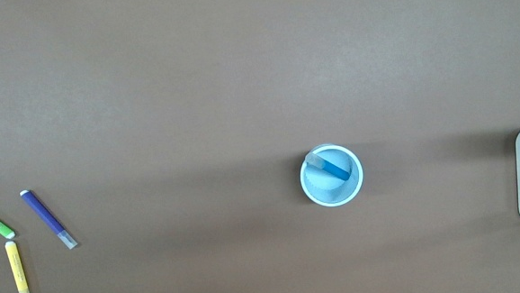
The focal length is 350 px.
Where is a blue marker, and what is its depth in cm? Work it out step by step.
Location: (29, 196)
Edge pixels: (23, 190), (75, 246)
Size in pixels = sqrt((75 - 23)**2 + (246 - 190)**2) = 76 px
Real size ~ 13.4 cm
Depth = focal length * real size / size in pixels = 350 * 13.4 / 76 = 61.7 cm
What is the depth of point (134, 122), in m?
0.595
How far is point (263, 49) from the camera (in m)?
0.562
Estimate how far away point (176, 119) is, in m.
0.592
